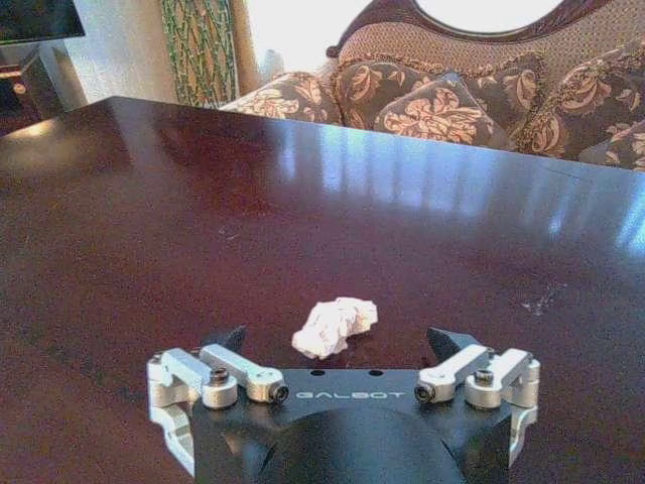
How big is the depth gap between point (x=482, y=259) and the tiny white scrap at (x=539, y=311) in cm? Answer in a sentence.
=> Point (x=482, y=259) is farther by 4.5 centimetres.
Tell me how far into the scene point (x=418, y=124) sits, measured from the camera. Give it in cm. Tell me briefly.
=> Approximately 122.3 centimetres.
Compute the depth of point (x=281, y=142) in camera coordinates. Give it in cm. Tell me briefly.
=> 46.7 centimetres from the camera.
Seen from the camera, which is farther off, point (x=429, y=182) or point (x=361, y=36)? Tell me briefly.
=> Looks like point (x=361, y=36).
